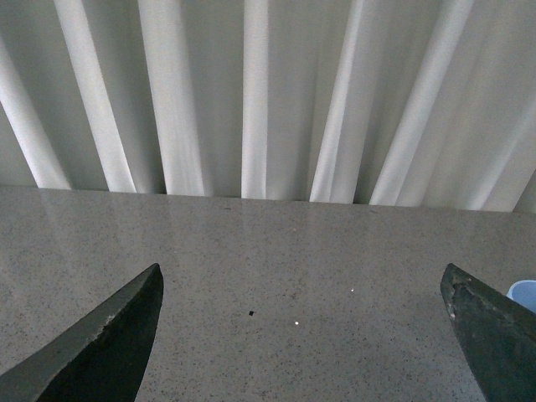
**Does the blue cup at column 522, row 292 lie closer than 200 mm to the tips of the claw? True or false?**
False

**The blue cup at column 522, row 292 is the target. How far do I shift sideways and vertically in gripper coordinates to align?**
257 mm right; 182 mm down

